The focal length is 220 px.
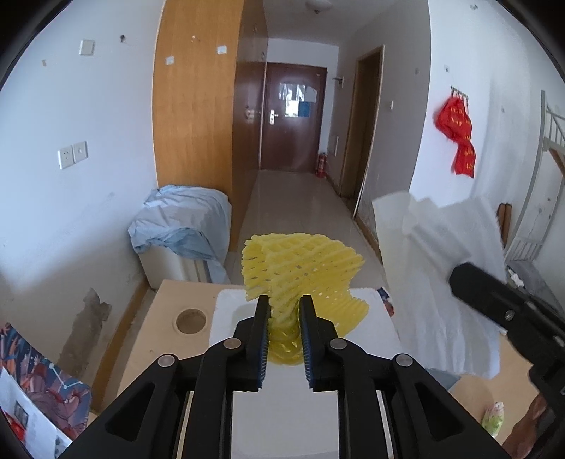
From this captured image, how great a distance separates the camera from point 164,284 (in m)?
0.426

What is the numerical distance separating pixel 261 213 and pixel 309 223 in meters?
0.538

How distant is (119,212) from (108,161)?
0.999 ft

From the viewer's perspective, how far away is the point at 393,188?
5.209 ft

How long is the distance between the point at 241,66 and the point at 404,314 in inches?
66.39

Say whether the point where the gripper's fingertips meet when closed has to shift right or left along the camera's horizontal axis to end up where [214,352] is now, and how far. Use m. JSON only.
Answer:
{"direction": "left", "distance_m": 0.026}

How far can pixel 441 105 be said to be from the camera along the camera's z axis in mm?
974

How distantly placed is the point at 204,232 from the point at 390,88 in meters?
1.964

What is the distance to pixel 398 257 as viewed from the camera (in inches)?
3.87

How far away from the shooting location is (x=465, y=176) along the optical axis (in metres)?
1.264

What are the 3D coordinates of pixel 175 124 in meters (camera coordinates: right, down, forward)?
(-0.727, -0.816, 1.160)

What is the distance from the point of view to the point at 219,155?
4.350ft

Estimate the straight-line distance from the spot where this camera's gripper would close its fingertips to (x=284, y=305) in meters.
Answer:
0.026

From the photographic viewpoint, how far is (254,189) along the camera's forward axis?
116.13 inches

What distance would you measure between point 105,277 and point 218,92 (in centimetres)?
127.1

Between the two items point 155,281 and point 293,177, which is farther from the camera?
point 293,177

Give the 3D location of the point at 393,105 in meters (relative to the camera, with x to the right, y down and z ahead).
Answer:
(0.953, -1.219, 1.413)

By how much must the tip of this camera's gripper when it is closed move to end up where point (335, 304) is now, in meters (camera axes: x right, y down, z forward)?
(0.035, 0.004, 0.007)

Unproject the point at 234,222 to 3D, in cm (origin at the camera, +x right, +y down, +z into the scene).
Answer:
(-38.7, -18.5, 167.1)

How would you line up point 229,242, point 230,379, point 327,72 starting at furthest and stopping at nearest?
point 327,72, point 229,242, point 230,379

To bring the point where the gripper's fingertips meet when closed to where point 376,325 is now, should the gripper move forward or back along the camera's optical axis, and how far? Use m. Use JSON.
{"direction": "forward", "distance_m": 0.064}

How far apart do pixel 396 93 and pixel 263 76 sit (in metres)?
2.426

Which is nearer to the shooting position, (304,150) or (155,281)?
(155,281)

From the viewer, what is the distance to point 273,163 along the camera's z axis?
3.774 meters

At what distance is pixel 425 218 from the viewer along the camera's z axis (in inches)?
3.33

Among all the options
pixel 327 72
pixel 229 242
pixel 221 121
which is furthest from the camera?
pixel 327 72

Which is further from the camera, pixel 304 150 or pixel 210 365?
pixel 304 150
